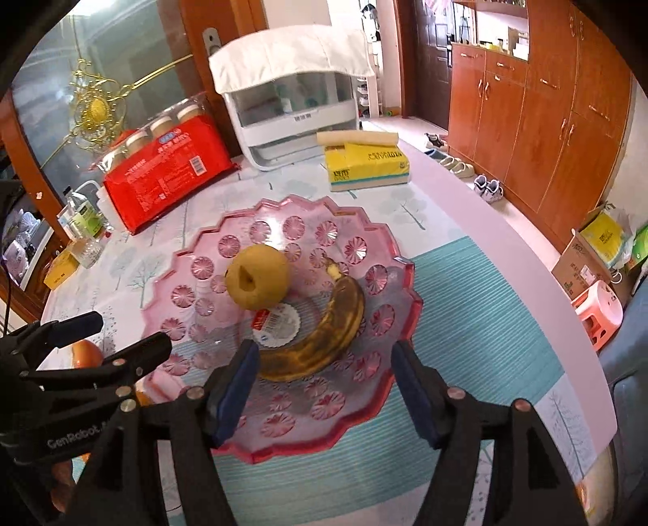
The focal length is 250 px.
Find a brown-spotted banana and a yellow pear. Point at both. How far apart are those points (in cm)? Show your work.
Brown-spotted banana: pixel (293, 362), depth ≈ 19.9 cm
Yellow pear: pixel (257, 278), depth ≈ 22.4 cm
Offset in the image plane ≈ 7.9 cm
Depth offset = 22.4 - 19.9 = 2.5 cm
Distance = √(offset in the image plane² + depth offset²) = √(7.9² + 2.5²) = 8.3 cm
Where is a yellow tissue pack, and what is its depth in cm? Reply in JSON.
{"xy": [354, 167], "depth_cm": 35.7}
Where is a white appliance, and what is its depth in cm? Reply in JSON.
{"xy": [284, 86], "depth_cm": 35.4}
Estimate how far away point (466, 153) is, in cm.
160.3
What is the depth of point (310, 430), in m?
0.145
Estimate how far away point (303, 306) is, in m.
0.272
